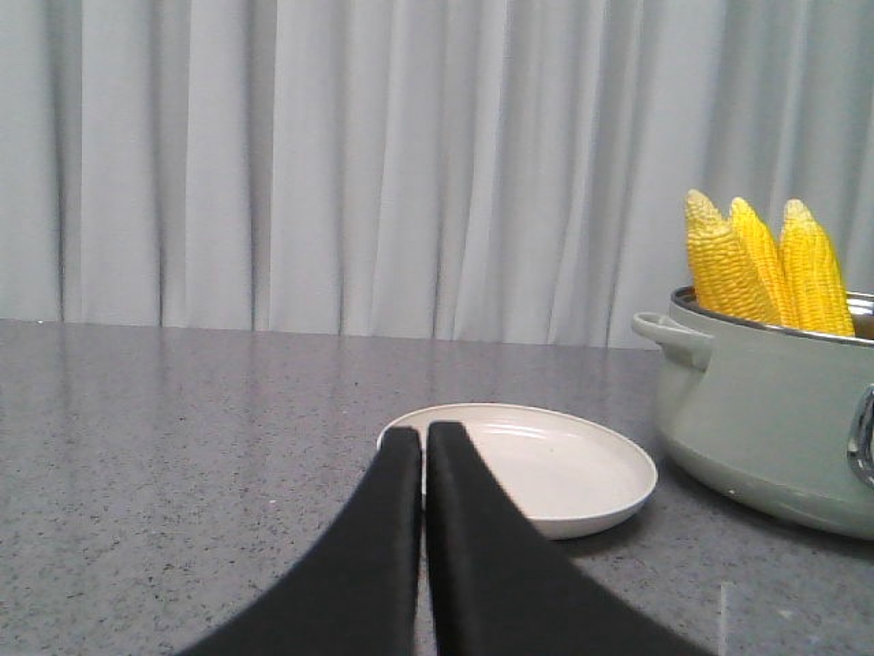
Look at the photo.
how much to nudge the hand left or right for the pale plate
[mm] Return JSON. Positive means left.
=> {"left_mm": -116}
Need the vertical delta between the gripper's pointing axis and the pale plate in tool coordinates. [mm] Return JSON. Count down as positive.
=> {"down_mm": 229}
how far ahead of the gripper tips is the pale plate along its axis
[mm] Return JSON.
=> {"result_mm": 307}
